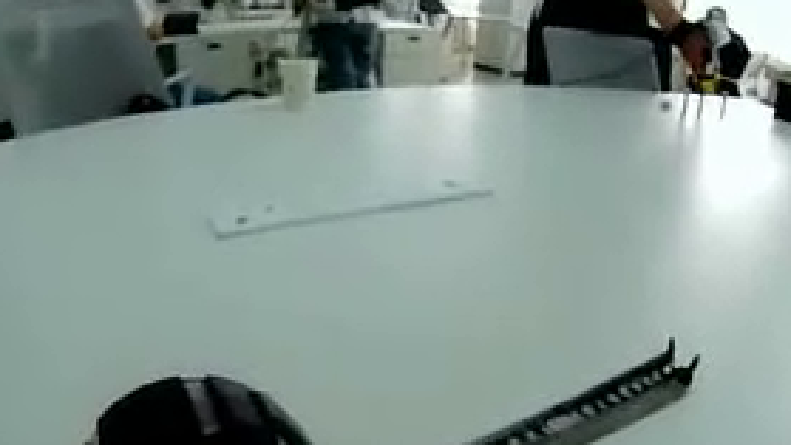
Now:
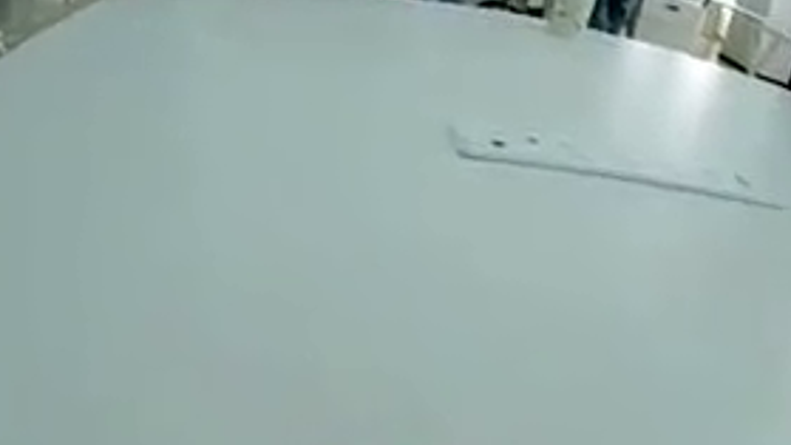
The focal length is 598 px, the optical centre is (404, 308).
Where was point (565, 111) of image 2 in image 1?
[299, 175]
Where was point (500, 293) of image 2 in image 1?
[257, 323]
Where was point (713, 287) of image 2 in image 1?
[425, 272]
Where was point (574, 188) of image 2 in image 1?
[307, 234]
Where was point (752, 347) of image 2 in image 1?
[459, 302]
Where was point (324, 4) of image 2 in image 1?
[89, 135]
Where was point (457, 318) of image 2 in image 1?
[230, 348]
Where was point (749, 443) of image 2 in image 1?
[460, 364]
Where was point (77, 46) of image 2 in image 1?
out of view
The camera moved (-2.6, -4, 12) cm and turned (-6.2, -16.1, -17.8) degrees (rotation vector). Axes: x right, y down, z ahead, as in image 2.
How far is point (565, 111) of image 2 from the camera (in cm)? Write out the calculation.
In image 1: (299, 175)
Lens distortion: too large to triangulate
Depth by eye ~ 54.5 cm
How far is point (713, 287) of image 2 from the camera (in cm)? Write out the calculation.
In image 1: (425, 272)
Lens distortion: too large to triangulate
Depth by eye ~ 33.3 cm
